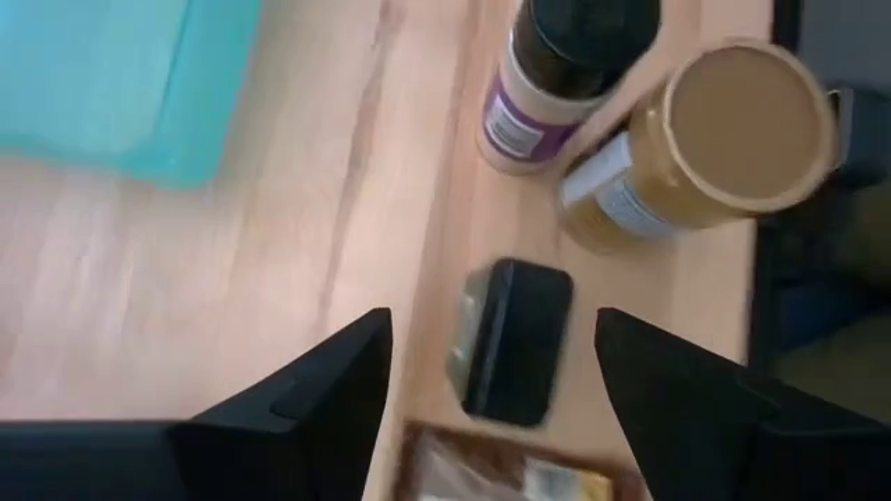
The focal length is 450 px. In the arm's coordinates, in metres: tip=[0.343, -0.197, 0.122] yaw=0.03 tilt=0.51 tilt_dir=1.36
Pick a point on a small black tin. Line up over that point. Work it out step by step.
Small black tin: pixel (514, 341)
Going straight down, the gripper lands at: (437, 328)
Error right in the picture ~ 0.019 m
Error up in the picture ~ -0.005 m
Picture right, in the arm's axes = (cos(yaw), sin(yaw)) = (cos(0.03), sin(0.03)) = (1.000, 0.030)
Picture up, in the arm's axes = (-sin(yaw), cos(yaw)) = (-0.030, 1.000)
Move = error right * picture right + error up * picture up = 0.019 * (1.000, 0.030) + (-0.005) * (-0.030, 1.000) = (0.019, -0.004) m
Target = tip + move = (0.343, -0.197) + (0.019, -0.004) = (0.362, -0.201) m
Length of the move = sqrt(0.019**2 + (-0.004)**2) = 0.019 m
Lined up already (within 0.02 m)? 0.019 < 0.02, so yes
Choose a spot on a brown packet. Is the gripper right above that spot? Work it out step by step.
Brown packet: pixel (503, 479)
Going straight down, the gripper lands at: (437, 328)
Error right in the picture ~ 0.033 m
Error up in the picture ~ -0.074 m
Picture right, in the arm's axes = (cos(yaw), sin(yaw)) = (cos(0.03), sin(0.03)) = (1.000, 0.030)
Picture up, in the arm's axes = (-sin(yaw), cos(yaw)) = (-0.030, 1.000)
Move = error right * picture right + error up * picture up = 0.033 * (1.000, 0.030) + (-0.074) * (-0.030, 1.000) = (0.035, -0.073) m
Target = tip + move = (0.343, -0.197) + (0.035, -0.073) = (0.378, -0.270) m
Length of the move = sqrt(0.035**2 + (-0.073)**2) = 0.081 m
Lined up (within 0.02 m)? 0.081 >= 0.02, so no
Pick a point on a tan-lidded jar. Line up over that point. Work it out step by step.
Tan-lidded jar: pixel (710, 139)
Going straight down, the gripper lands at: (437, 328)
Error right in the picture ~ 0.076 m
Error up in the picture ~ 0.059 m
Picture right, in the arm's axes = (cos(yaw), sin(yaw)) = (cos(0.03), sin(0.03)) = (1.000, 0.030)
Picture up, in the arm's axes = (-sin(yaw), cos(yaw)) = (-0.030, 1.000)
Move = error right * picture right + error up * picture up = 0.076 * (1.000, 0.030) + 0.059 * (-0.030, 1.000) = (0.074, 0.061) m
Target = tip + move = (0.343, -0.197) + (0.074, 0.061) = (0.417, -0.136) m
Length of the move = sqrt(0.074**2 + 0.061**2) = 0.096 m
Lined up already (within 0.02 m)? 0.096 >= 0.02, so no
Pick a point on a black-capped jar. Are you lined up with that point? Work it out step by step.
Black-capped jar: pixel (558, 63)
Going straight down, the gripper lands at: (437, 328)
Error right in the picture ~ 0.029 m
Error up in the picture ~ 0.083 m
Picture right, in the arm's axes = (cos(yaw), sin(yaw)) = (cos(0.03), sin(0.03)) = (1.000, 0.030)
Picture up, in the arm's axes = (-sin(yaw), cos(yaw)) = (-0.030, 1.000)
Move = error right * picture right + error up * picture up = 0.029 * (1.000, 0.030) + 0.083 * (-0.030, 1.000) = (0.027, 0.084) m
Target = tip + move = (0.343, -0.197) + (0.027, 0.084) = (0.370, -0.113) m
Length of the move = sqrt(0.027**2 + 0.084**2) = 0.088 m
Lined up (within 0.02 m)? 0.088 >= 0.02, so no
